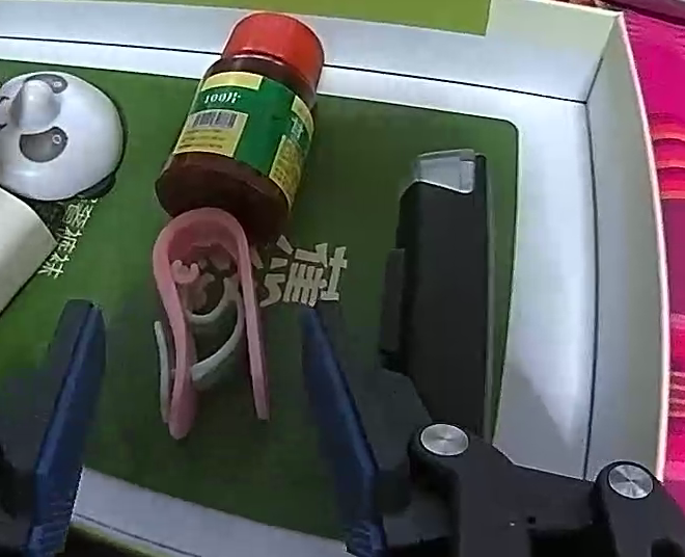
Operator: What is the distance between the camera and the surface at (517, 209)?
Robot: The camera is 16.3 cm from the surface at (517, 209).
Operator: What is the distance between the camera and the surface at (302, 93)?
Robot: The camera is 14.8 cm from the surface at (302, 93).
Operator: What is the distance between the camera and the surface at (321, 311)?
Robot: The camera is 11.7 cm from the surface at (321, 311).
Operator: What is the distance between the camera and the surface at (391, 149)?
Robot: The camera is 17.1 cm from the surface at (391, 149).
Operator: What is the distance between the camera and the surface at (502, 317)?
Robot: The camera is 14.8 cm from the surface at (502, 317).
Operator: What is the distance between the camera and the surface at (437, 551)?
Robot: The camera is 7.7 cm from the surface at (437, 551).
